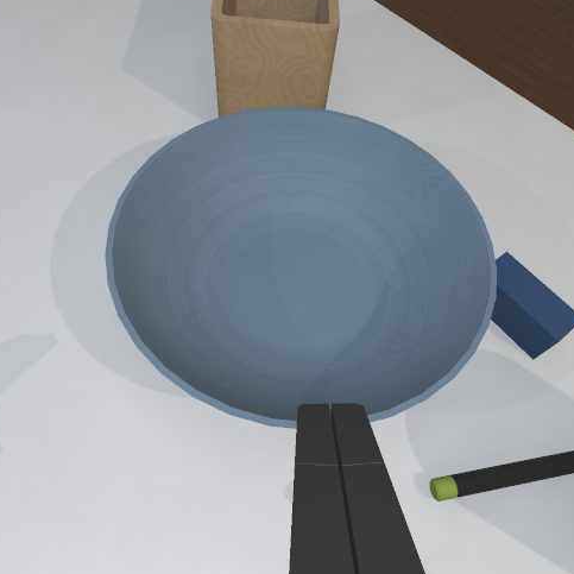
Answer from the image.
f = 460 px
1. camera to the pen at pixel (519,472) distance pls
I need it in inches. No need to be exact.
8
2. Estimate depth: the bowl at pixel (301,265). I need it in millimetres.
270
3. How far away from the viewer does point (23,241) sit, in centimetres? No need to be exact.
27
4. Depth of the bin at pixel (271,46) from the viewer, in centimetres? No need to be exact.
27
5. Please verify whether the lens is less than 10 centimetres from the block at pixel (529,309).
nope
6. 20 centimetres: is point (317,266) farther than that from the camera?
yep
